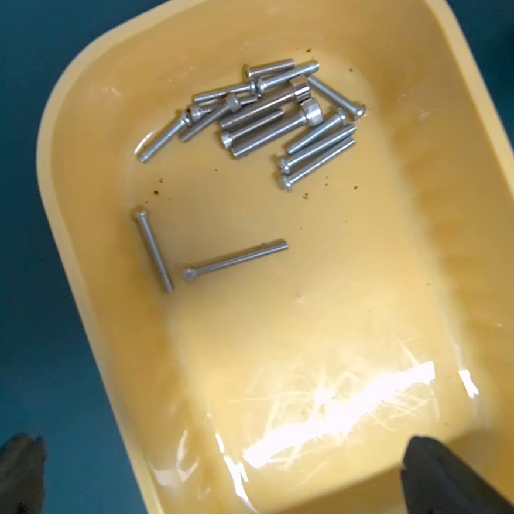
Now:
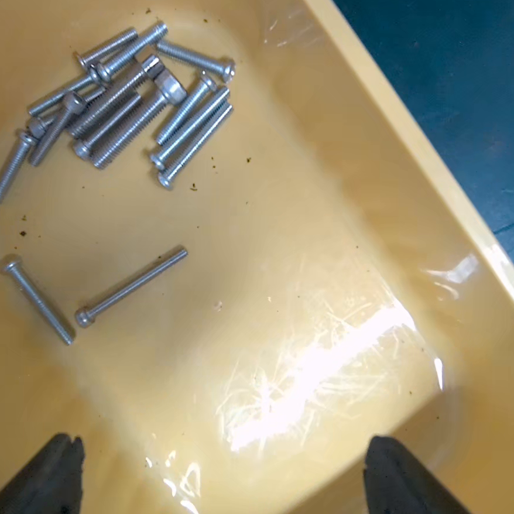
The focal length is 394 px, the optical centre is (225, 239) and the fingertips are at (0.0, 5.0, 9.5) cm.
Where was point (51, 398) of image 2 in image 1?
[149, 331]
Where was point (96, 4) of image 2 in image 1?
[271, 35]
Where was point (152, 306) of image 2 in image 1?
[245, 282]
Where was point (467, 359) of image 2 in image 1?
[505, 404]
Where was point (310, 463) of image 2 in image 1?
[344, 460]
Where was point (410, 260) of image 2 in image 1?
[477, 304]
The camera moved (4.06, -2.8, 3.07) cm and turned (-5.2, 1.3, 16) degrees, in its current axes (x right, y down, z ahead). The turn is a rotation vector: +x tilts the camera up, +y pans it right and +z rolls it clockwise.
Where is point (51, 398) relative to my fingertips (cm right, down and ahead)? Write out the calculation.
Match in image 1: (149, 331)
Lens distortion: small
With the camera's turn undone = (149, 331) rotated by (5.2, -1.3, -16) degrees = (164, 313)
Shift in x = 164 - 51 = 113 px
Pixels from centre = 164 - 225 = -61 px
Depth = (focal length * move right - pixels from centre * move ahead) / shift = (394 * 4.06 - (-61) * 3.07) / 113 = (1599.64 - (-187.27)) / 113 = 1786.91 / 113 = 15.8 cm
Right of the camera ~ -7.0 cm
Down from the camera ~ 6.0 cm
From the fingertips = (right, down, depth) - fingertips = (-7.0, 6.0, 15.8) - (0.0, 5.0, 9.5) = (-7.0, 1.0, 6.3) cm
If I closed now, would that point be between the fingertips? no
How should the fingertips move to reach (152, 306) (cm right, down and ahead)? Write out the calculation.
Match in image 1: (245, 282)
Lens distortion: small
With the camera's turn undone = (245, 282) rotated by (5.2, -1.3, -16) degrees = (242, 241)
Shift in x = 242 - 152 = 90 px
Pixels from centre = 242 - 225 = 17 px
Depth = (focal length * move right - pixels from centre * move ahead) / shift = (394 * 4.06 - 17 * 3.07) / 90 = (1599.64 - 52.19) / 90 = 1547.45 / 90 = 17.2 cm
Right of the camera ~ -3.2 cm
Down from the camera ~ 2.7 cm
From the fingertips = (right, down, depth) - fingertips = (-3.2, 2.7, 17.2) - (0.0, 5.0, 9.5) = (-3.2, -2.3, 7.7) cm
If I closed now, would that point be between the fingertips? no
